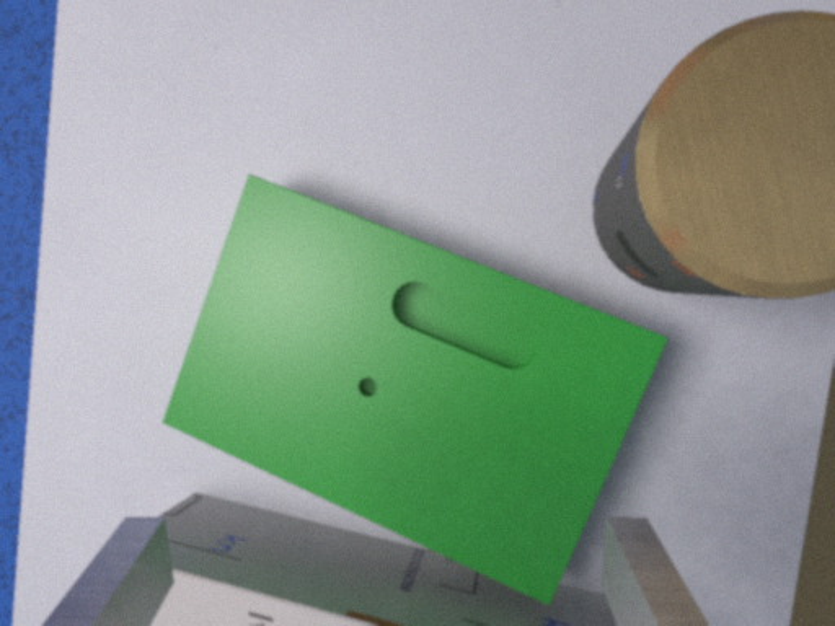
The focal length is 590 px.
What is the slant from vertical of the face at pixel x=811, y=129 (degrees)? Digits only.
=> 90
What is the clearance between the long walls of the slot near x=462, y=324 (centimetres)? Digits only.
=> 2
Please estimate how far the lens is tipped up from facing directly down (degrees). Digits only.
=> 10
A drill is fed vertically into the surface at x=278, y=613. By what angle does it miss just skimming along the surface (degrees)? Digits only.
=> 90
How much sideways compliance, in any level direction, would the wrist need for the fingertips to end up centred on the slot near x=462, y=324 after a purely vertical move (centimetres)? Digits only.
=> 5
